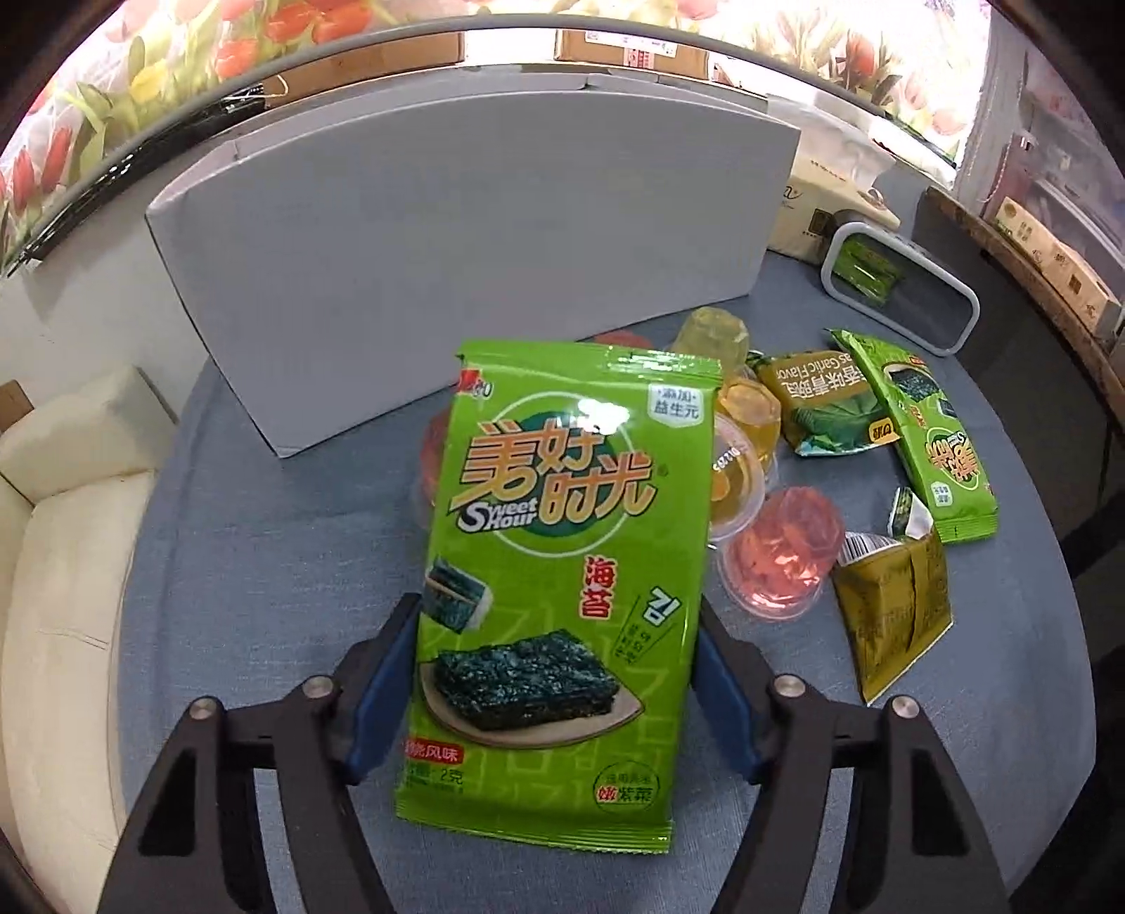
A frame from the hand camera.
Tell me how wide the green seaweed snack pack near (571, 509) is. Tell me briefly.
About 6.7 cm, judging by the image.
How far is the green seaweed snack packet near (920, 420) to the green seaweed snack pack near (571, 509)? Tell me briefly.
About 20.9 cm.
